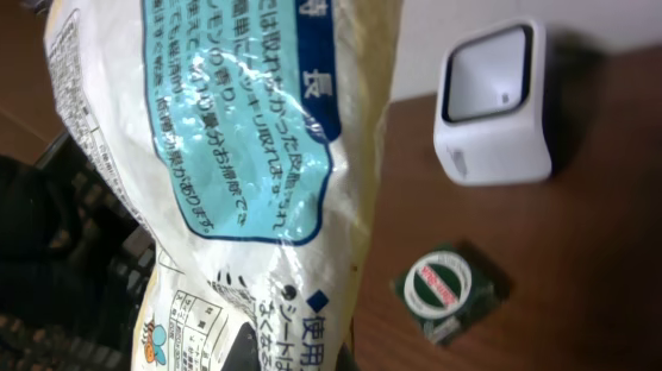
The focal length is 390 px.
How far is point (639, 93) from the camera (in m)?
0.310
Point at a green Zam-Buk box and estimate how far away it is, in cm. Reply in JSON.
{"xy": [445, 291], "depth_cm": 30.1}
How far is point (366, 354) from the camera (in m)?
0.345
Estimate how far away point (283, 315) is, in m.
0.062
